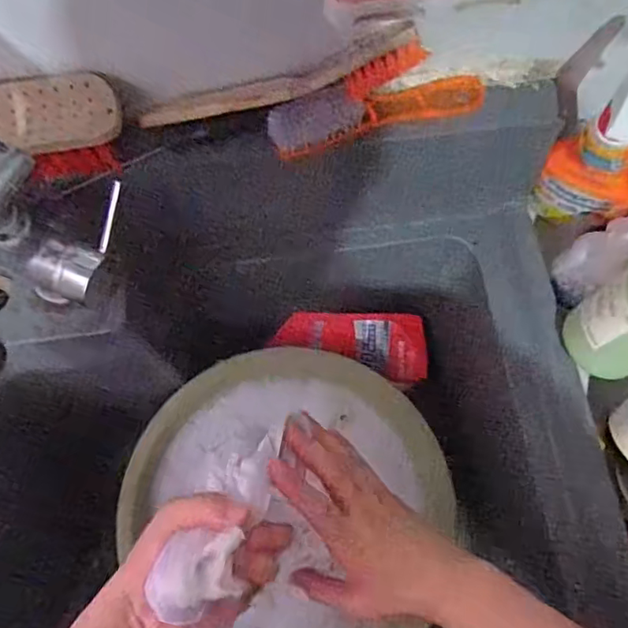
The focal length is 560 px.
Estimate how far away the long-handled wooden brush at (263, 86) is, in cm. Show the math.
Opposite edges: (143, 127), (417, 34)
Physical size across the view ≈ 23.5 cm
Size in pixels = sqrt((417 - 143)^2 + (127 - 34)^2) = 289 px
Depth = focal length * physical size / size in pixels = 560 * 23.5 / 289 = 45.5 cm
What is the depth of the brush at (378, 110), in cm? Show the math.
Opposite edges: (268, 135), (479, 79)
Physical size across the view ≈ 18.6 cm
Size in pixels = sqrt((479 - 268)^2 + (135 - 79)^2) = 218 px
Depth = focal length * physical size / size in pixels = 560 * 18.6 / 218 = 47.8 cm
